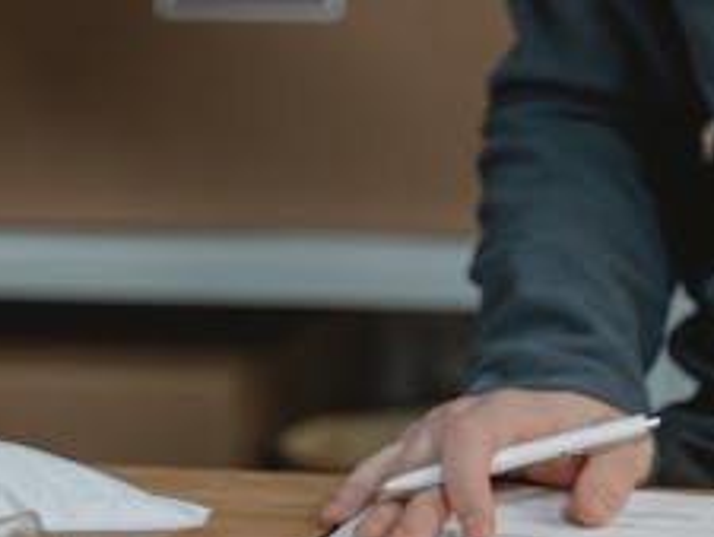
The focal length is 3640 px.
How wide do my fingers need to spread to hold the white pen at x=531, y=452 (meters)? Side to side, the width of the white pen at x=531, y=452 is about 0.009 m.
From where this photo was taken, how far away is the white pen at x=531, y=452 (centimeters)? The white pen at x=531, y=452 is at a depth of 155.7 cm.
